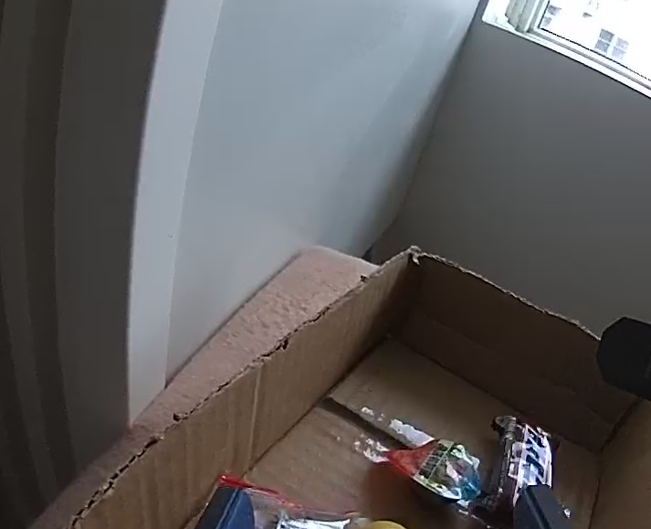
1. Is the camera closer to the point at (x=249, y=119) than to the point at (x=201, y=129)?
no
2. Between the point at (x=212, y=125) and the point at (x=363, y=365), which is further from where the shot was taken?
point at (x=363, y=365)
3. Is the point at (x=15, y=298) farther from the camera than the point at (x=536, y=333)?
no
